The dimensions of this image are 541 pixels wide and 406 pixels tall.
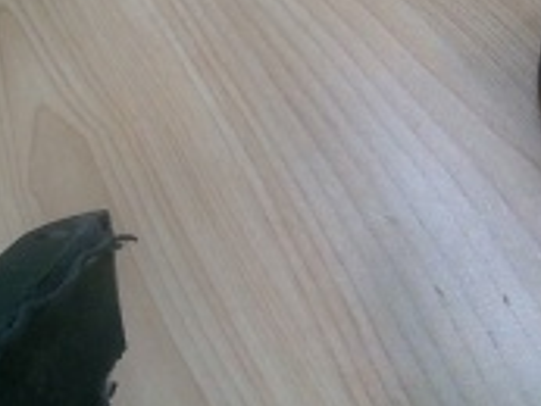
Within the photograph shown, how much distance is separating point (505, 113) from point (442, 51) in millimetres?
32

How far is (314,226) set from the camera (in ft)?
0.654

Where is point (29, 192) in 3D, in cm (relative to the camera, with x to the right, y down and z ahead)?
(-7.8, -0.4, 22.8)

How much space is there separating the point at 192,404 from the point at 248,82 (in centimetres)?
10.7

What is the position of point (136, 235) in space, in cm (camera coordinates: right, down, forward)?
(-4.0, 1.0, 21.1)

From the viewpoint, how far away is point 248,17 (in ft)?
0.806

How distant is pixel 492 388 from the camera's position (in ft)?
0.546

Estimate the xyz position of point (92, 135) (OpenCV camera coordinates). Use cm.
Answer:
(-5.9, -2.3, 23.4)

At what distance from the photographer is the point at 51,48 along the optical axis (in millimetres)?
258

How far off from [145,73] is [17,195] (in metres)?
0.060

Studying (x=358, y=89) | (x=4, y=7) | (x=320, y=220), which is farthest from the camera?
(x=4, y=7)

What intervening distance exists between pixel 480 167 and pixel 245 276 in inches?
2.99

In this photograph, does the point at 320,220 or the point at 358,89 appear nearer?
the point at 320,220

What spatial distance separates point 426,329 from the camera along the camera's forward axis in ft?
0.582

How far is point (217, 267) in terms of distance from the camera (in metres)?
0.200

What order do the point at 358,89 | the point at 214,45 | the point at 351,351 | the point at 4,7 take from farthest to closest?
the point at 4,7 > the point at 214,45 > the point at 358,89 > the point at 351,351

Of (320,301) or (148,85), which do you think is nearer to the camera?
(320,301)

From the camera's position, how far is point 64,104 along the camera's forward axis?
9.58 inches

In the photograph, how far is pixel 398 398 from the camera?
171 millimetres

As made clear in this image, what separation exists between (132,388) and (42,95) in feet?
0.379

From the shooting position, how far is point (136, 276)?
20.4 cm

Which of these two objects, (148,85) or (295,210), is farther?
(148,85)
